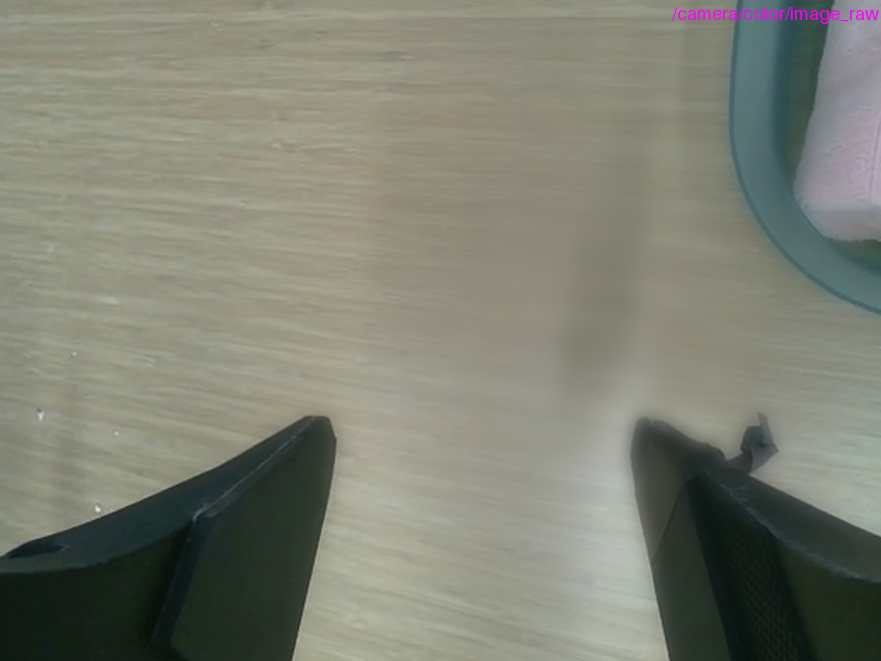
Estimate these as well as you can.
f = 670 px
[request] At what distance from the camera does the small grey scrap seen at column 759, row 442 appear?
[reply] 12.1 inches
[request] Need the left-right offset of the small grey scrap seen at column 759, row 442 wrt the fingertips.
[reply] right: 5.0 inches
